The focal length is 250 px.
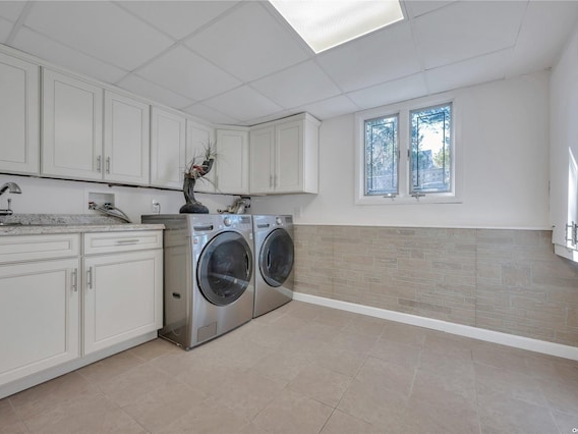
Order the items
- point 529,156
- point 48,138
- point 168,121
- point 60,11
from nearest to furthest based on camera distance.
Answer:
1. point 60,11
2. point 48,138
3. point 529,156
4. point 168,121

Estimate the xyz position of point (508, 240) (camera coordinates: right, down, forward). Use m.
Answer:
(1.82, 0.20, 2.14)

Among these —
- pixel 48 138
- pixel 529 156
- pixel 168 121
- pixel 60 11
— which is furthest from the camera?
pixel 168 121

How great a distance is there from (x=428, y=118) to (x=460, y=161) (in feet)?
1.87

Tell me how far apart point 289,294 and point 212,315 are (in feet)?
4.02

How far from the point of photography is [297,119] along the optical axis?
301 cm

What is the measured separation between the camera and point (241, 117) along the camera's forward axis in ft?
9.99

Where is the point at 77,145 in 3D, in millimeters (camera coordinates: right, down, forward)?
(-1725, -587, 2003)

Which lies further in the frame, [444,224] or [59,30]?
[444,224]

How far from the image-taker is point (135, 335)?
77.2 inches

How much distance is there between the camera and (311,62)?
1.99 m

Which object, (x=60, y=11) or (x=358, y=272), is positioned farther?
(x=358, y=272)

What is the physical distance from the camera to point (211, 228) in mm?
2144

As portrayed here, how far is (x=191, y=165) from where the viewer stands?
285 cm

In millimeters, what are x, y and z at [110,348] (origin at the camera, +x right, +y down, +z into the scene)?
(-1368, 1006, 1885)

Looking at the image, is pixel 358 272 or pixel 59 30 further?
pixel 358 272

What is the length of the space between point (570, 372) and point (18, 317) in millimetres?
3524

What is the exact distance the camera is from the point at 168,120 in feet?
8.70

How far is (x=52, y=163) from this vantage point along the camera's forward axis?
188 cm

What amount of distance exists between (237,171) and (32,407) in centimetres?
264

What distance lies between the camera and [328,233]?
3043 mm

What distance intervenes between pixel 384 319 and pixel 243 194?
7.35 feet

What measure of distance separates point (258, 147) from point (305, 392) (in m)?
2.70
